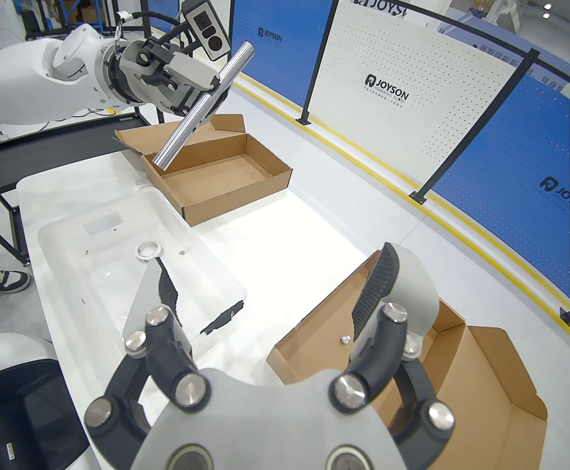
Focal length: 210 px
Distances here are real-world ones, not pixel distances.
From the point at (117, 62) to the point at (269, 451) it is 37.1 cm.
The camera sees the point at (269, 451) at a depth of 4.6 cm.
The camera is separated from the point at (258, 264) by 45.0 cm.
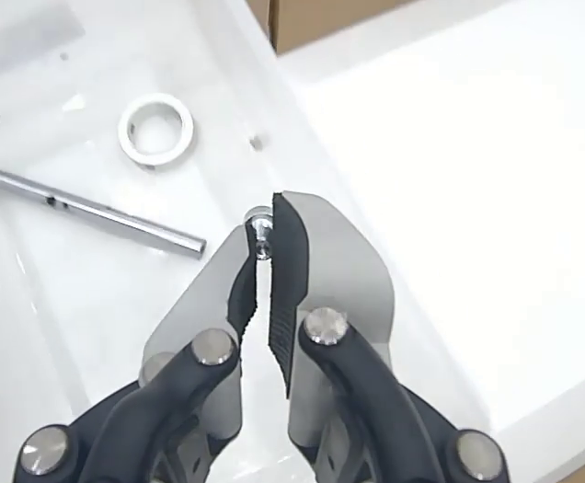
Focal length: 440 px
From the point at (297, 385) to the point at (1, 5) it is 36.3 cm.
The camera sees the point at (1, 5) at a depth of 30.1 cm.
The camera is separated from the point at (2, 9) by 30.1 cm.
